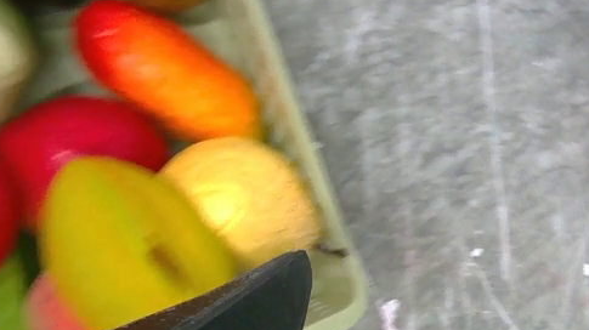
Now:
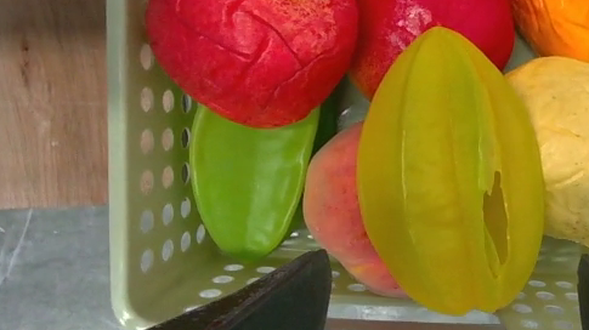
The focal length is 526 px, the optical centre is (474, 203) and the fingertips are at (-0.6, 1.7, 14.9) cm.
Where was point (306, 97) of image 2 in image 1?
out of view
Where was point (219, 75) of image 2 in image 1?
out of view
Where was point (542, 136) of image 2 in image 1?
[201, 198]
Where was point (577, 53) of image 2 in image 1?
[219, 133]
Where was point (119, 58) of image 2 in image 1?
out of view
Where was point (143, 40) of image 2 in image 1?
out of view
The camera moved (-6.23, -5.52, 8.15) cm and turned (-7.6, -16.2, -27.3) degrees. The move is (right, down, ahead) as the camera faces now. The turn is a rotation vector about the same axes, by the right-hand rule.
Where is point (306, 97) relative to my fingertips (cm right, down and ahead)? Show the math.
Match in image 1: out of view, so can't triangulate
Depth ≈ 17.5 cm
Right of the camera = (x - centre x) × depth / focal length = (306 - 474) × 17.5 / 526 = -5.6 cm
Down from the camera = (y - centre y) × depth / focal length = (97 - 203) × 17.5 / 526 = -3.5 cm
Offset = (right, down, depth) - fingertips = (-5.6, -3.5, 17.5) - (-0.6, 1.7, 14.9) = (-5.0, -5.2, 2.6) cm
Is that point where the fingertips would close? no
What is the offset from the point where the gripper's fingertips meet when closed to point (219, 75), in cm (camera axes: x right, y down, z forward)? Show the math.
Match in image 1: out of view, so can't triangulate
Depth ≈ 16.2 cm
Right of the camera = (x - centre x) × depth / focal length = (219 - 474) × 16.2 / 526 = -7.9 cm
Down from the camera = (y - centre y) × depth / focal length = (75 - 203) × 16.2 / 526 = -3.9 cm
Offset = (right, down, depth) - fingertips = (-7.9, -3.9, 16.2) - (-0.6, 1.7, 14.9) = (-7.3, -5.6, 1.3) cm
Is that point where the fingertips would close? no
